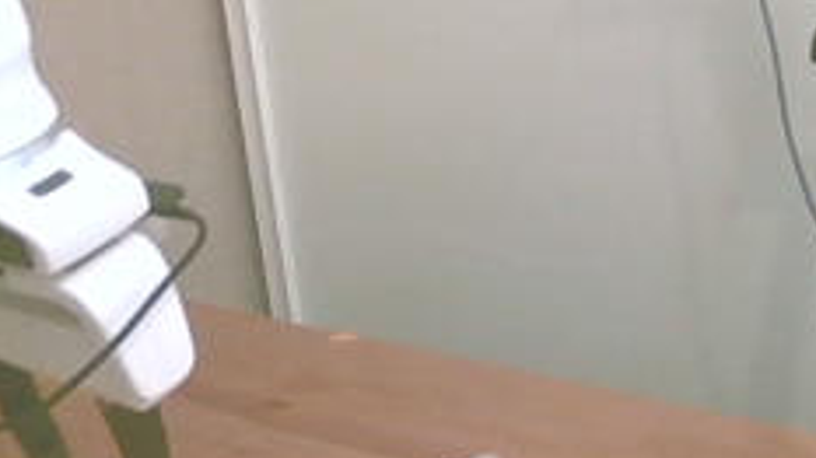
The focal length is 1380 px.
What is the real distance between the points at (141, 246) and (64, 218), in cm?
4.1
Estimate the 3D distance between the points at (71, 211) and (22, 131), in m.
0.050
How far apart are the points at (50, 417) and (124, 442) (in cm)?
9.6
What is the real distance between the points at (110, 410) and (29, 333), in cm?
5.6
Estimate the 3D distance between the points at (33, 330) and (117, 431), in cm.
6.6
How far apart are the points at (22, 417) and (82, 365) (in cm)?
11.7
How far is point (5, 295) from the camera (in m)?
0.698
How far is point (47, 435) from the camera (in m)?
0.773
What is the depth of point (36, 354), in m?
0.699
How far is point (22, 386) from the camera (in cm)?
75.8
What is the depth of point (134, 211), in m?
0.643
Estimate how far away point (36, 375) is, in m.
0.764
